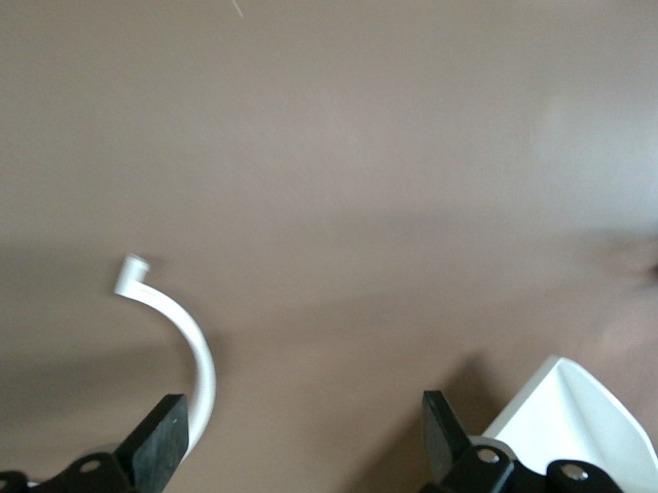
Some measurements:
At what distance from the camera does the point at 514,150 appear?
42.8 centimetres.

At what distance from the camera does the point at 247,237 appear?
31.5 centimetres.

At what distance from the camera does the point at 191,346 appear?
29.3 centimetres.

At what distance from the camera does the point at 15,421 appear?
26.3 centimetres.

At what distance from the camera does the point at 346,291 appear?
35.9 centimetres.

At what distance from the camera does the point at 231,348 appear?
32.0 centimetres.

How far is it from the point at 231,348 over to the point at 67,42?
23.9 centimetres.

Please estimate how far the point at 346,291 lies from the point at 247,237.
10.3 centimetres.

